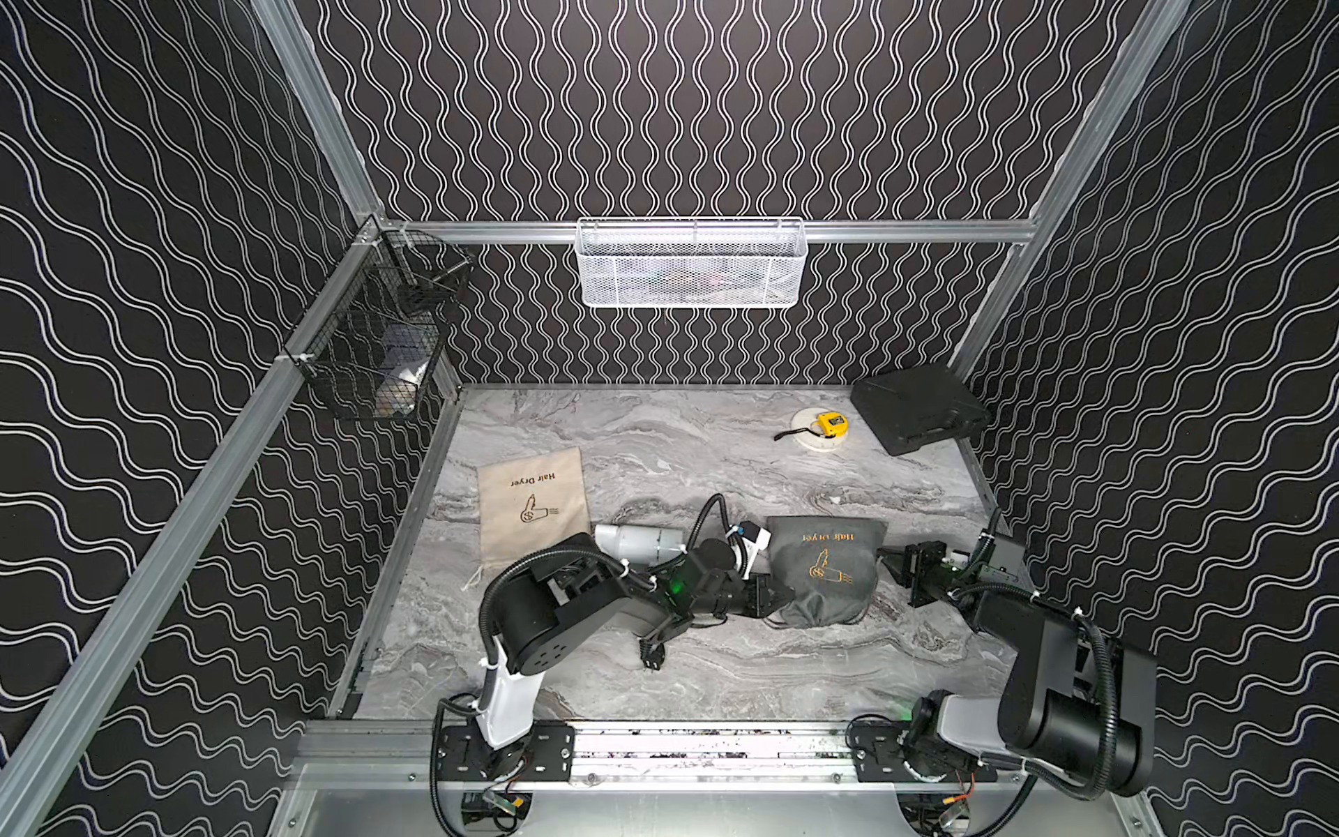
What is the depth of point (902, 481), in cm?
107.1
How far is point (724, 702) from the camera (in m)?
0.81
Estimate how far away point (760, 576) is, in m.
0.78
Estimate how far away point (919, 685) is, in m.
0.82
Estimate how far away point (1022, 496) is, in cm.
99.6
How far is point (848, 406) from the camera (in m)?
1.20
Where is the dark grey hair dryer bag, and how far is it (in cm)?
(825, 566), 88.1 cm
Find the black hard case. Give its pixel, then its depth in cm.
(907, 413), 111.8 cm
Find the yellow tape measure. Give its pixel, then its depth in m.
(834, 424), 1.125 m
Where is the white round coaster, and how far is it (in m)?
(806, 418), 1.168 m
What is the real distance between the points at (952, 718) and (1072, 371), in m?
0.60
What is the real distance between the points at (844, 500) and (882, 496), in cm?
7.7
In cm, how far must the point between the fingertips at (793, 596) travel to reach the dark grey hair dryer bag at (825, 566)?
7.9
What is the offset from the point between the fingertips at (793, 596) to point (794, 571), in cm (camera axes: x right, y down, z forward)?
1.1, -3.1, 3.6
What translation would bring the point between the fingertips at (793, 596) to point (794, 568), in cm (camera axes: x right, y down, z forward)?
1.3, -3.4, 4.5
